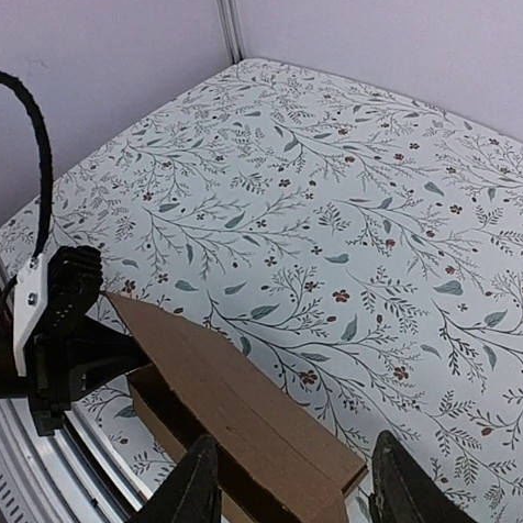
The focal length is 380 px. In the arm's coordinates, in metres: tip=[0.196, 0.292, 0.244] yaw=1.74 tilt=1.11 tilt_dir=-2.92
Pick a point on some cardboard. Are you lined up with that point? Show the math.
Cardboard: pixel (286, 470)
Where the gripper would land if it went straight down: (325, 491)
Gap right in the picture ≈ -0.014 m
Gap up in the picture ≈ 0.004 m
Picture right, in the arm's axes = (cos(yaw), sin(yaw)) = (cos(1.74), sin(1.74)) = (-0.168, 0.986)
Picture up, in the arm's axes = (-sin(yaw), cos(yaw)) = (-0.986, -0.168)
Move = gap right × picture right + gap up × picture up = -0.014 × (-0.168, 0.986) + 0.004 × (-0.986, -0.168) = (-0.002, -0.014) m
Target = tip + move = (0.196, 0.292) + (-0.002, -0.014) = (0.194, 0.278) m
Distance to move = √((-0.002)² + (-0.014)²) = 0.014 m
Lined up (within 0.02 m)? 0.014 < 0.02, so yes
